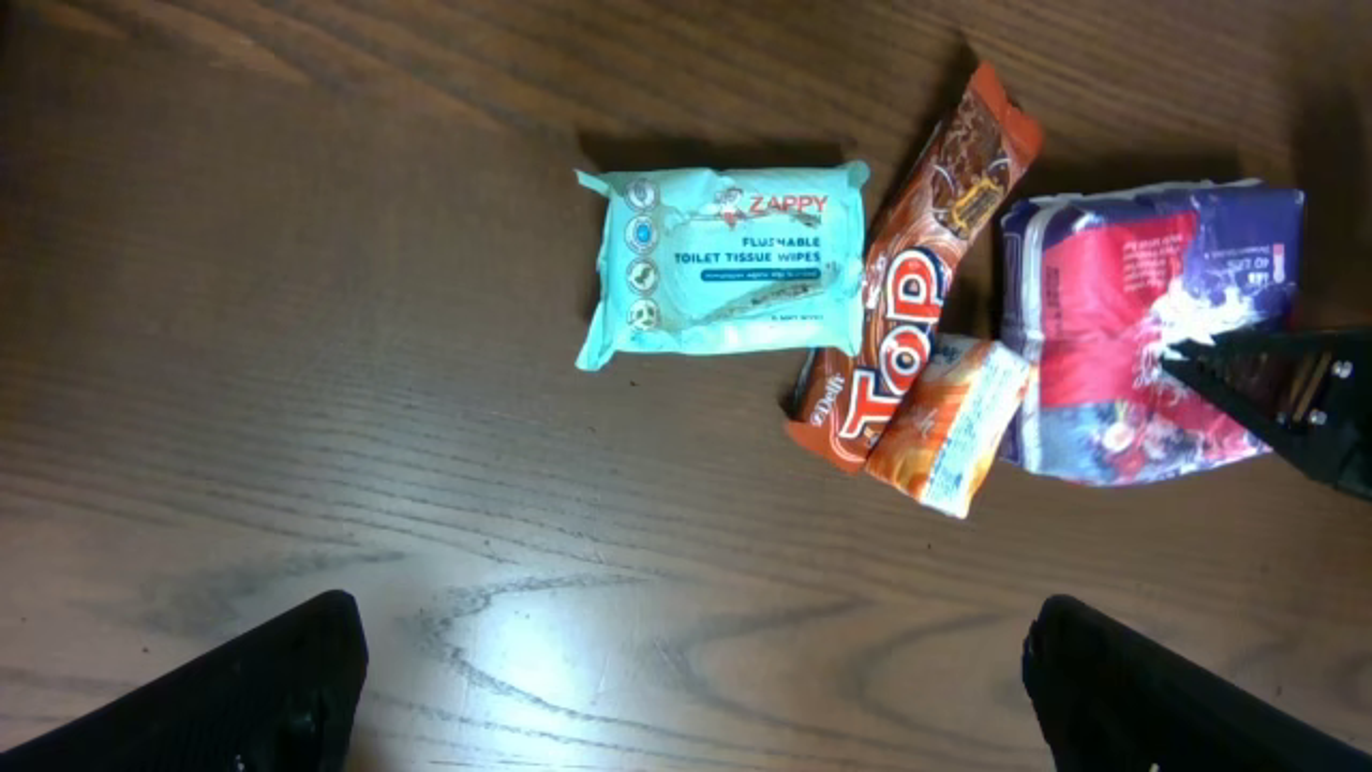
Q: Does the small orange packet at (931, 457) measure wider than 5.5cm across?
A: nope
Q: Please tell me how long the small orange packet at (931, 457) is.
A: 7.2cm
